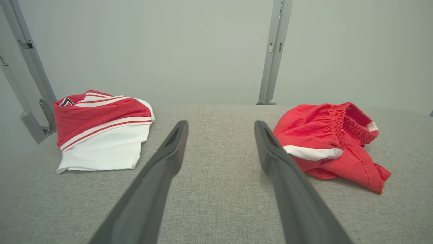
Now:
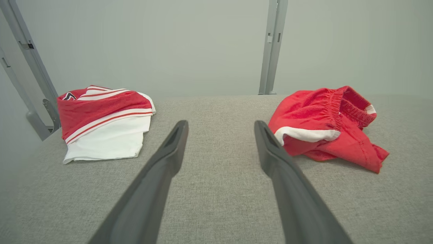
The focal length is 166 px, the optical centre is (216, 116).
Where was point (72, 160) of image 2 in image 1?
[66, 169]
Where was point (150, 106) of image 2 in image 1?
[149, 114]
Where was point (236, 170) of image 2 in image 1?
[236, 187]
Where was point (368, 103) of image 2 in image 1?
[370, 120]
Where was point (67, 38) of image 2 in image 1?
[68, 39]
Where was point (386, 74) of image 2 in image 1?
[385, 88]
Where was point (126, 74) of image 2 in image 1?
[126, 77]
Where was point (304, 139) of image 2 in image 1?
[308, 158]
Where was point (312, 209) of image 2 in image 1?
on the gripper
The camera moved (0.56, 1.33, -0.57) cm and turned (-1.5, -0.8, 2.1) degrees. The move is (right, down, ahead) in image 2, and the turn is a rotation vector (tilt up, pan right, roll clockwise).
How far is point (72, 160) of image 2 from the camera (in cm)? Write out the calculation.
Match in image 1: (66, 169)
Lens distortion: too large to triangulate
Depth by eye ≈ 24.3 cm
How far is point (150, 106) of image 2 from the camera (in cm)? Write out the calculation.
Match in image 1: (149, 114)
Lens distortion: small
Without the rotation = (149, 114) rotated by (1.5, 0.8, -2.1) degrees = (152, 112)
Shift in y = 112 - 106 = 6 px, too small to triangulate
Depth by eye ≈ 33.7 cm
